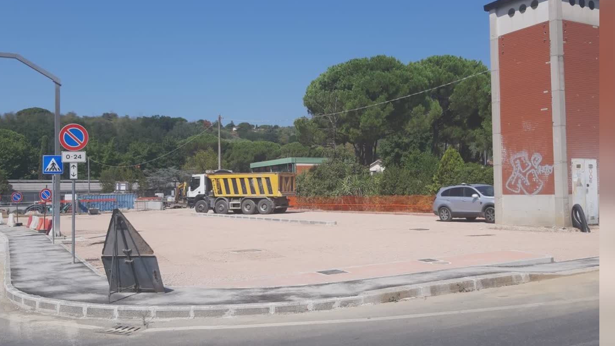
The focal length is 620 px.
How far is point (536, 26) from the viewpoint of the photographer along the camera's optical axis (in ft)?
69.8

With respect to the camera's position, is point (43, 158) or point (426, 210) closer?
point (43, 158)

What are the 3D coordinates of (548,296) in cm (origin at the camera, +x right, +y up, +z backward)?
(349, -179, -913)

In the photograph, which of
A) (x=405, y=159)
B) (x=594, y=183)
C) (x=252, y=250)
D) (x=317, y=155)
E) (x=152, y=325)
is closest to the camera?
(x=152, y=325)

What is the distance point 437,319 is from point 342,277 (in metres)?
3.39

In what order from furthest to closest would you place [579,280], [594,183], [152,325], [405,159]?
[405,159]
[594,183]
[579,280]
[152,325]

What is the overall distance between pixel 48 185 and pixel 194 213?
114 feet

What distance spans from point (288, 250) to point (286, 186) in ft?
79.2

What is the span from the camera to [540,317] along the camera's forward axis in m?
7.61

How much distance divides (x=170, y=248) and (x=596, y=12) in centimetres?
1572

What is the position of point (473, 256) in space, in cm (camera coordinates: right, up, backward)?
(365, -182, -1383)

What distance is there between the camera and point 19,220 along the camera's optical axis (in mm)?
40527

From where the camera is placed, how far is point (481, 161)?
59.2 metres

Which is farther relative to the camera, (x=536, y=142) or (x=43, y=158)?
(x=536, y=142)

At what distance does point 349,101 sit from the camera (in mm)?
54449

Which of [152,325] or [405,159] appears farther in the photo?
[405,159]

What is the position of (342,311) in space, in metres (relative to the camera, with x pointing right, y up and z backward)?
(0.47, -1.87, -8.47)

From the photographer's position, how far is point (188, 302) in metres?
8.78

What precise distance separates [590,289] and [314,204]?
121 feet

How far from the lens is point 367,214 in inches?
1495

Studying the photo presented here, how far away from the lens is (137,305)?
28.2 ft

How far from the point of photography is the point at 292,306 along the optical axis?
8486 millimetres

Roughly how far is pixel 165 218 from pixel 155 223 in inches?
257
